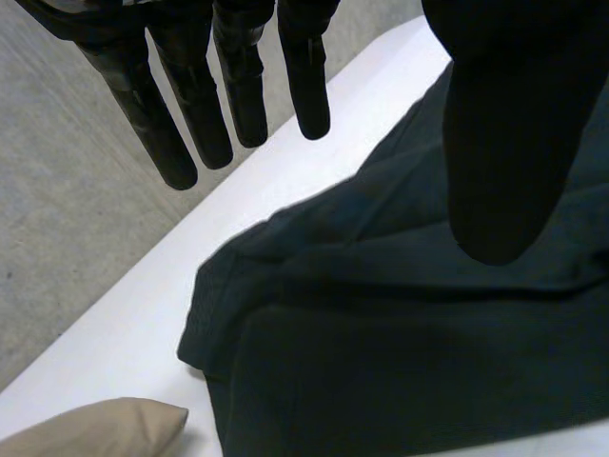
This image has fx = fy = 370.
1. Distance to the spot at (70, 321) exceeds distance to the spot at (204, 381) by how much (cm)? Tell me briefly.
The spot at (70, 321) is farther by 25.1 centimetres.
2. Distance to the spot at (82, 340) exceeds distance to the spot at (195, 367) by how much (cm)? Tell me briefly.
The spot at (82, 340) is farther by 17.2 centimetres.
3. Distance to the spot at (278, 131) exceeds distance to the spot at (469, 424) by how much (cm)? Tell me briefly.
The spot at (278, 131) is farther by 54.7 centimetres.
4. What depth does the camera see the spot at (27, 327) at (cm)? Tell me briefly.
48.1 centimetres or so.
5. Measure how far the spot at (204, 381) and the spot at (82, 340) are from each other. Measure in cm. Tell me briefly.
Around 27.3 centimetres, point to point.
